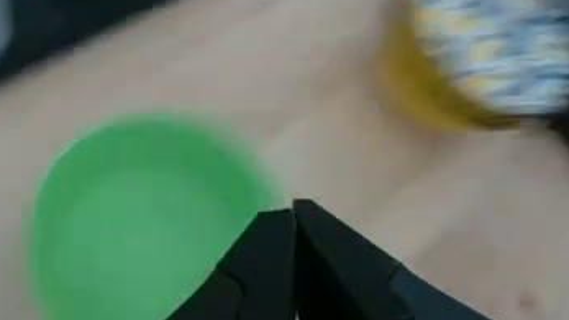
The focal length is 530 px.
1. Is the surface at 248,176 nearer the camera than the surface at 561,245, or is it the reverse?
surface at 248,176
2. What's the camera's distance to the surface at 250,138? In m, please.
0.326
3. Next, the distance between the surface at 448,184 and the surface at 561,245. In m, please.
0.299
4. In terms of distance to the camera, which is greater: the surface at 236,253 or the surface at 448,184?
surface at 448,184
5. Report the depth value at the surface at 66,94. In m, please.
0.372
6. the surface at 169,296 further than 0.1 m from cam
Return a boolean.
True
7. What is the direct line distance between the surface at 248,176 and the surface at 250,138? In m, please.
0.029
